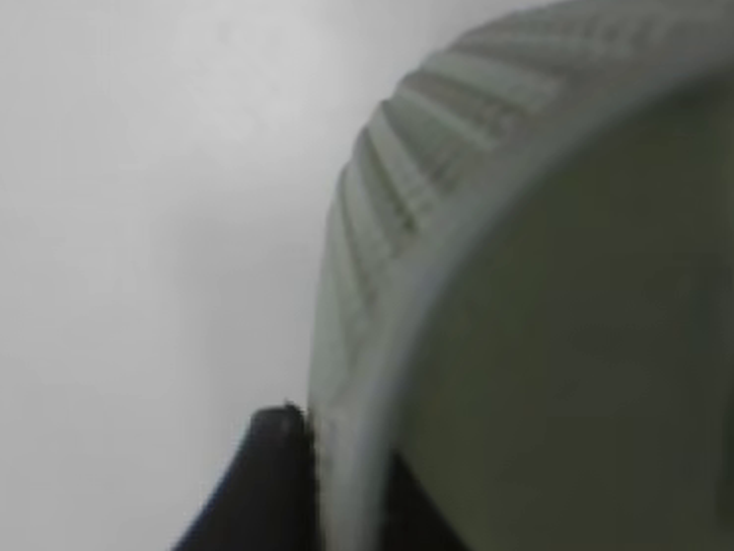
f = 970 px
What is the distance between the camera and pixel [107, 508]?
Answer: 23.8 cm
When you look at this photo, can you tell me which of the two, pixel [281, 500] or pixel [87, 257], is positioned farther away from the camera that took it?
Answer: Pixel [87, 257]
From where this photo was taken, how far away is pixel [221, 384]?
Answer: 22.9 cm
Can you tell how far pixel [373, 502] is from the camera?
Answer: 9.5 cm
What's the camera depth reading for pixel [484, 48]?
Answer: 19.7 cm
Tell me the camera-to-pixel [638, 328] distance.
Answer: 18.6 cm
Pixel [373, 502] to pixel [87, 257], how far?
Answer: 14.1 cm
